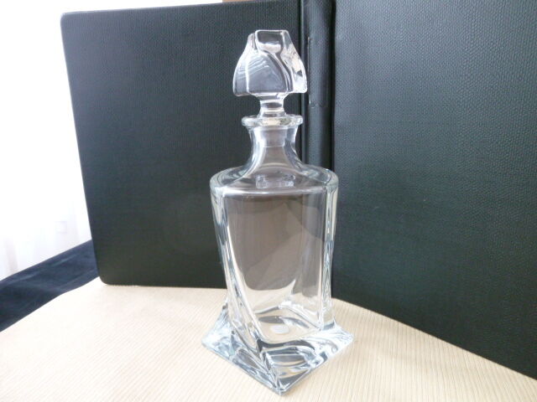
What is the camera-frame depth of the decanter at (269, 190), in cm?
36.3
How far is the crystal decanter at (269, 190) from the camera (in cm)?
36.3
